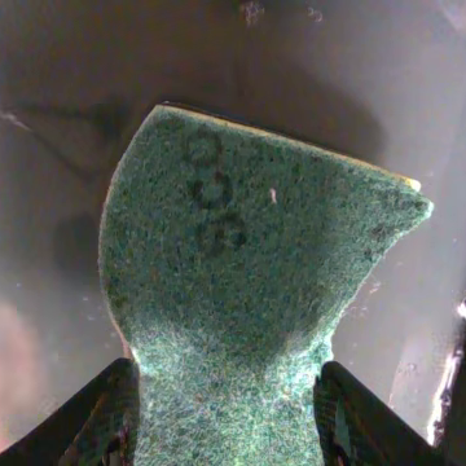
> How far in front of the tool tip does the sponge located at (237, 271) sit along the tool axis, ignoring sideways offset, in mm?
about 15 mm
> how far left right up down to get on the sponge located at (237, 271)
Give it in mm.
right 3 mm; up 20 mm
